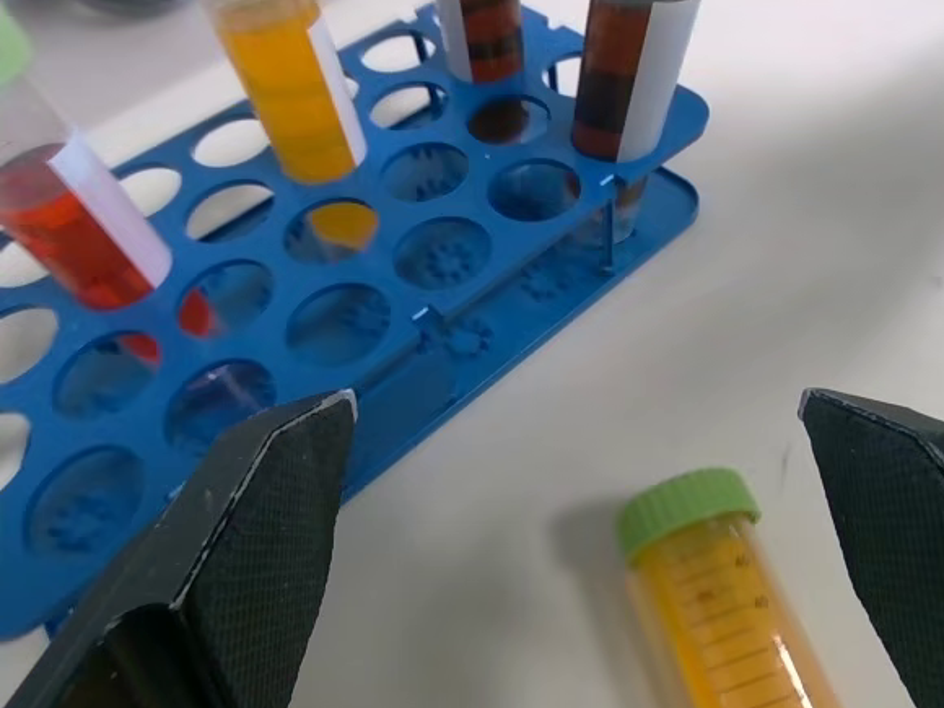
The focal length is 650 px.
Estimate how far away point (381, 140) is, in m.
0.216
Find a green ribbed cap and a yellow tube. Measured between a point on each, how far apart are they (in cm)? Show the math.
Green ribbed cap: at (703, 493), depth ≈ 15.0 cm
Yellow tube: at (713, 607), depth ≈ 14.3 cm
Difference in the image plane ≈ 2.4 cm
Depth difference = 15.0 − 14.3 = 0.7 cm
Total distance = √(difference in the image plane² + depth difference²) = √(2.4² + 0.7²) = 2.5 cm
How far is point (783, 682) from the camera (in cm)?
13.3
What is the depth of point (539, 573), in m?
0.172
